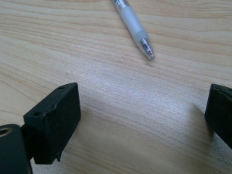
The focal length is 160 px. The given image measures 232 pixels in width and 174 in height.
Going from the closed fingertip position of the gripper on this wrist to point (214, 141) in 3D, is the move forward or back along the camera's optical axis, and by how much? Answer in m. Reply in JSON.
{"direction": "back", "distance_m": 0.021}

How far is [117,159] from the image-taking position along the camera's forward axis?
0.297 ft

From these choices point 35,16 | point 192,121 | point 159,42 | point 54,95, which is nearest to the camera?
point 54,95

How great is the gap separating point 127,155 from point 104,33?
0.10 meters

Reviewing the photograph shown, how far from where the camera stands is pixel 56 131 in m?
0.07

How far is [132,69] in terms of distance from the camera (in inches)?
4.61

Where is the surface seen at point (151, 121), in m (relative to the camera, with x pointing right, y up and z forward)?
(0.022, -0.022, 0.099)

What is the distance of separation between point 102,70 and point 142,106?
40 mm

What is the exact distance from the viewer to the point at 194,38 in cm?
12.6

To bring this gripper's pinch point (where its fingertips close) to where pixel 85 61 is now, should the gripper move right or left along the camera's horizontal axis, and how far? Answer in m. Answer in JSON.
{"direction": "left", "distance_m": 0.041}

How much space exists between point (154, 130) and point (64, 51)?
0.299 ft

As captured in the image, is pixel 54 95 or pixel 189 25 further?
pixel 189 25

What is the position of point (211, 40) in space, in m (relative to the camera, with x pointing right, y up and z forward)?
(0.079, 0.039, 0.124)

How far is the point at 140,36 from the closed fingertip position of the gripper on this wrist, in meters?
0.05

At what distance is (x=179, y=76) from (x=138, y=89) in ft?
0.10

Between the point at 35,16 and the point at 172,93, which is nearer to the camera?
the point at 172,93

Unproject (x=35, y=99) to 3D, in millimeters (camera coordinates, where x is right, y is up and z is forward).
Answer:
(-55, -9, 112)

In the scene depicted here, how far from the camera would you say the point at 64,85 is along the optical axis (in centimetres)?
8.6

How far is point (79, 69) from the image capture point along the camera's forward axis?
12.0cm

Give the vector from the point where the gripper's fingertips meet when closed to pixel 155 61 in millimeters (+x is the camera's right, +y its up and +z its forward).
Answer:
(12, 26, 8)

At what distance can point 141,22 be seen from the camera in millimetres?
139

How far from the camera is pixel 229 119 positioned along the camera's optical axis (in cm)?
6.8

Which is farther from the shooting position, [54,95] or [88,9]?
[88,9]

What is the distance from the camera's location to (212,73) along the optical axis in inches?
4.35

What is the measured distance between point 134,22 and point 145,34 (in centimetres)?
1.6

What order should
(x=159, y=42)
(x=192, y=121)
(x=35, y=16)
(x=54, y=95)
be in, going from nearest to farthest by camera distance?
(x=54, y=95) < (x=192, y=121) < (x=159, y=42) < (x=35, y=16)
